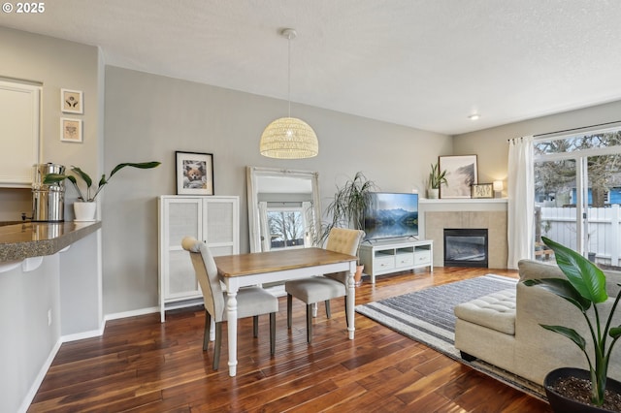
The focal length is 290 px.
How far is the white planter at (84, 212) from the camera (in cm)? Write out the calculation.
Opposite edges: (73, 208), (96, 208)
Physical size ≈ 20.4 cm
Size in pixels = 96 - 73 = 23 px
Distance = focal length * physical size / size in pixels = 290 * 20.4 / 23 = 257.2 cm
